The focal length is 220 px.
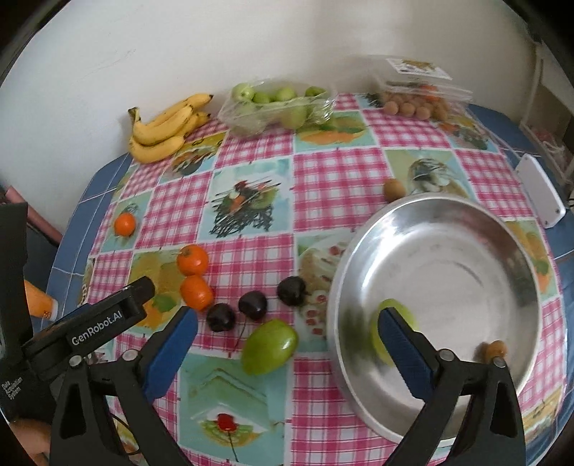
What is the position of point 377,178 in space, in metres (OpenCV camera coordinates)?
(0.112, -0.084, 0.245)

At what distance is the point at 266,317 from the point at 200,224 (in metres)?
0.154

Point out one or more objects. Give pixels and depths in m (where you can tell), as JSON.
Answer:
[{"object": "small brown fruit", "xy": [497, 347]}, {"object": "steel bowl", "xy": [466, 258], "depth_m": 0.175}, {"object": "green fruit", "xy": [269, 346], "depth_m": 0.157}, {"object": "loose brown fruit", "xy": [394, 189], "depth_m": 0.212}, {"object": "white box", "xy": [540, 195]}]

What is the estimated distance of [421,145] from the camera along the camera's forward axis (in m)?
0.252

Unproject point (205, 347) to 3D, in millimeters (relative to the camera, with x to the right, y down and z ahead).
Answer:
(-82, 103, 197)

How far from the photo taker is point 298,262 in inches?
8.60

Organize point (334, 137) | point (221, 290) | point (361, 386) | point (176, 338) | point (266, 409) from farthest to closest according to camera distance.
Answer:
point (334, 137)
point (221, 290)
point (266, 409)
point (361, 386)
point (176, 338)

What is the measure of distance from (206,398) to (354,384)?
14.3 centimetres

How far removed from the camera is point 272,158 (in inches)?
11.59

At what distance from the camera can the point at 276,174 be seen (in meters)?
0.280

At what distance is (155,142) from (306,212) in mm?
361

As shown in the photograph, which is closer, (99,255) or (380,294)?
(380,294)

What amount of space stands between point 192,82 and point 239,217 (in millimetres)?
353

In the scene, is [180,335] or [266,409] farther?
[266,409]

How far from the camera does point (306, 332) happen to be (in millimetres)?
187

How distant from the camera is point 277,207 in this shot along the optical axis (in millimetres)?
256

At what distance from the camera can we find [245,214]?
26.3 centimetres

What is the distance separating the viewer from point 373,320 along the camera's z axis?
168mm
